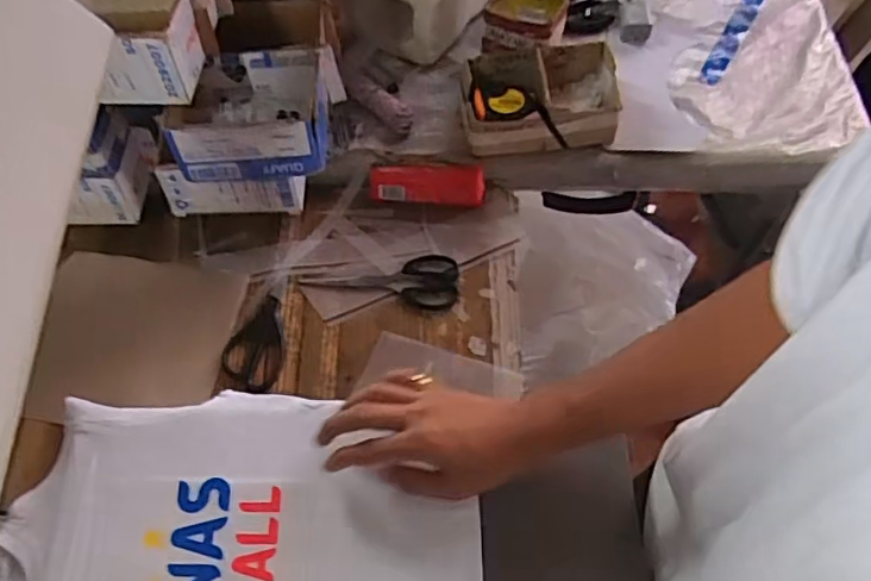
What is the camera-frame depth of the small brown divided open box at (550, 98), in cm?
81.0
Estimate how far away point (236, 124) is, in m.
0.67
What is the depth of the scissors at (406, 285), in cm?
77.6
